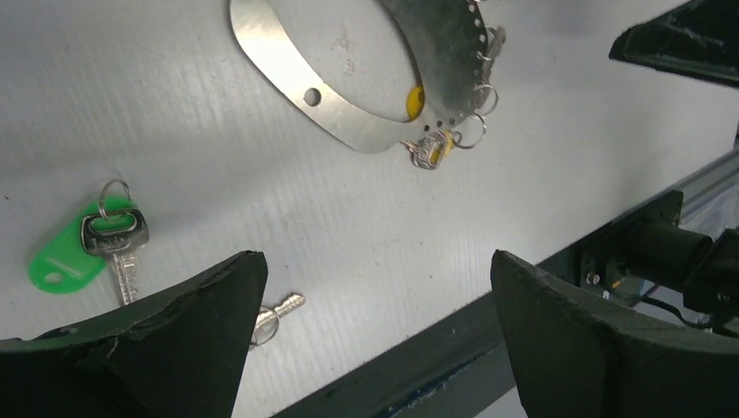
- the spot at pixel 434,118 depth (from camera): 242 mm
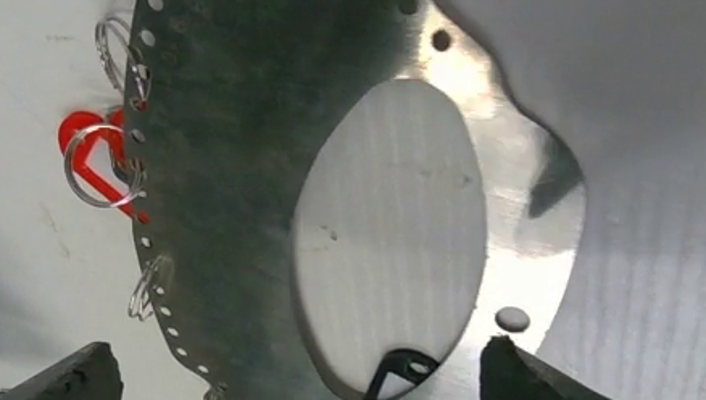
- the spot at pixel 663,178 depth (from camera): 143 mm
